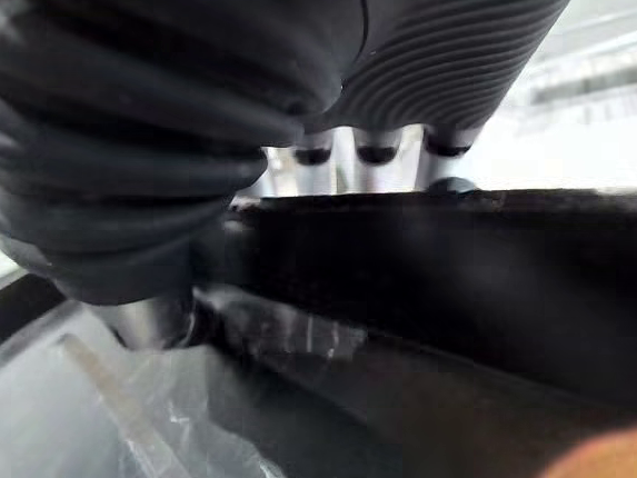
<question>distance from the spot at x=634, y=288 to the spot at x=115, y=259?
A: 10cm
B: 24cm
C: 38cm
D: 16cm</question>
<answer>A</answer>
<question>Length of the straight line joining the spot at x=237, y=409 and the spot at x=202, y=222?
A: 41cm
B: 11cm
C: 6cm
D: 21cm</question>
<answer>C</answer>
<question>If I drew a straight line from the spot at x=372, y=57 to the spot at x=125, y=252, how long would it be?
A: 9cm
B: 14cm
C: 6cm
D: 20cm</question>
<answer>C</answer>
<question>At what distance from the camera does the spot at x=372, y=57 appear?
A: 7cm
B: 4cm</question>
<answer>A</answer>
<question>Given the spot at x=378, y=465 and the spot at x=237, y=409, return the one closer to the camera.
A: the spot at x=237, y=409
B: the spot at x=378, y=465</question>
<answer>B</answer>
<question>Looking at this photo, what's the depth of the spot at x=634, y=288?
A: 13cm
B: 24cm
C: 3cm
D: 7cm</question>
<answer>D</answer>
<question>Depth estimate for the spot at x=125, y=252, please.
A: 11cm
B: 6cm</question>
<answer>B</answer>
